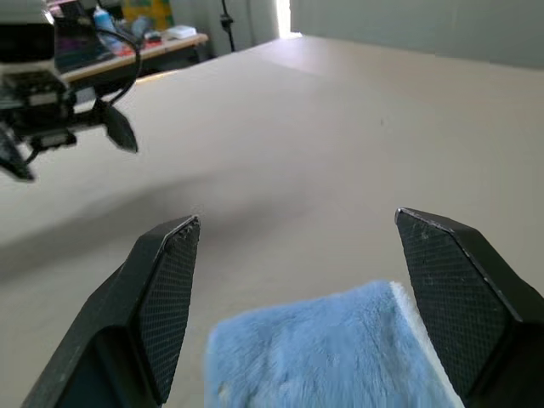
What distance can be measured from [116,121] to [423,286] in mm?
302

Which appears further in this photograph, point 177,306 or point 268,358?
point 268,358

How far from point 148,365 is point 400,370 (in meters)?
0.143

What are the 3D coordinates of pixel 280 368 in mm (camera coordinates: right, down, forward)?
(7, 87, 175)

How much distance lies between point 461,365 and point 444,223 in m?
0.032

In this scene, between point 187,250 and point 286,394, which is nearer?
point 187,250

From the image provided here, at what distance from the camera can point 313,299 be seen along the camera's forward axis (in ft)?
0.691

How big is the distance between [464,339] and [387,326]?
0.400 ft

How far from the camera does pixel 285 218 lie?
11.62 inches

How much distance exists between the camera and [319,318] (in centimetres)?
19.6

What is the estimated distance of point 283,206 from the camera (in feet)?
1.013

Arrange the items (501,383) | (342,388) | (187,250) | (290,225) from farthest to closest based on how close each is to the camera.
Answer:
(290,225), (342,388), (187,250), (501,383)

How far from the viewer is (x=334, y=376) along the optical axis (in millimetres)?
167

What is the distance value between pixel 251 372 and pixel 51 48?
280 mm

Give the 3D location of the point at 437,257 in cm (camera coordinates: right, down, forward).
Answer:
(4.1, 1.3, 8.1)

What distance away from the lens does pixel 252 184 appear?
34.7cm

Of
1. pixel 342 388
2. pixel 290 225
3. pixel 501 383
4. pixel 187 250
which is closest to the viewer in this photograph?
pixel 501 383

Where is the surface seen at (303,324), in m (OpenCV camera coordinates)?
(0.021, 0.070, 0.195)

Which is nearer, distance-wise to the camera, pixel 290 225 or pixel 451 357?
pixel 451 357

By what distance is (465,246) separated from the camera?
2.79 inches

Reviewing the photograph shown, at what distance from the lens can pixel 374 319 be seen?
18.7cm

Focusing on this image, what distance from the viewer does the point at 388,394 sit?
157 millimetres

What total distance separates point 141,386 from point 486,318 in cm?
6.8
